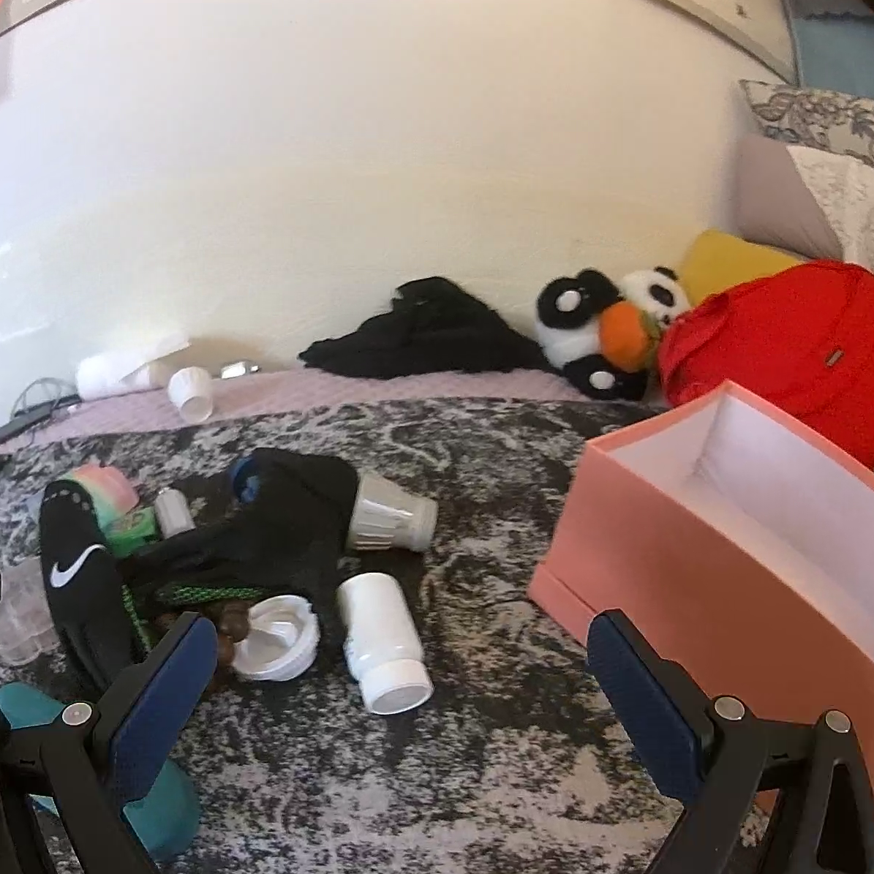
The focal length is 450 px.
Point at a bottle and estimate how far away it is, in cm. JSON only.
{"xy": [380, 639], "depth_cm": 24.0}
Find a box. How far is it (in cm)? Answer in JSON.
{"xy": [742, 599], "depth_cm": 16.9}
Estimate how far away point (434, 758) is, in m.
0.213
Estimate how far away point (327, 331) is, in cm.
70.1
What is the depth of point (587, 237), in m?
0.649
